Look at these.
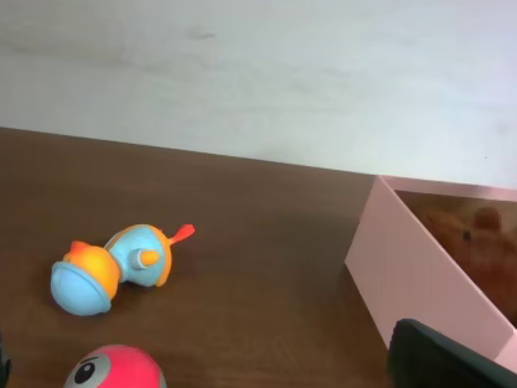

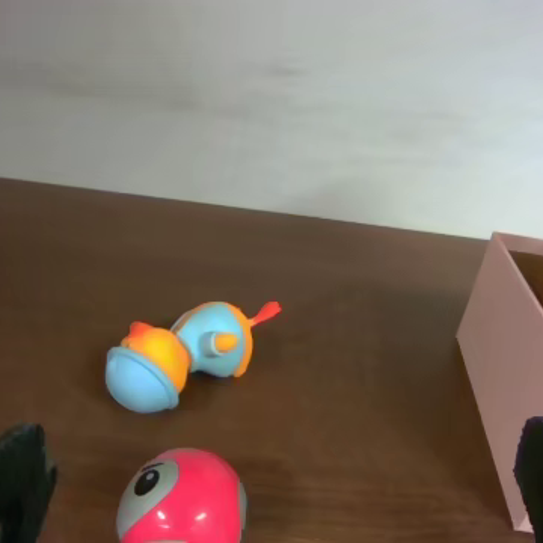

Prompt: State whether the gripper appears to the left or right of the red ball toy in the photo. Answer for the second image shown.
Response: Right

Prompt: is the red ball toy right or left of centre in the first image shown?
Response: Left

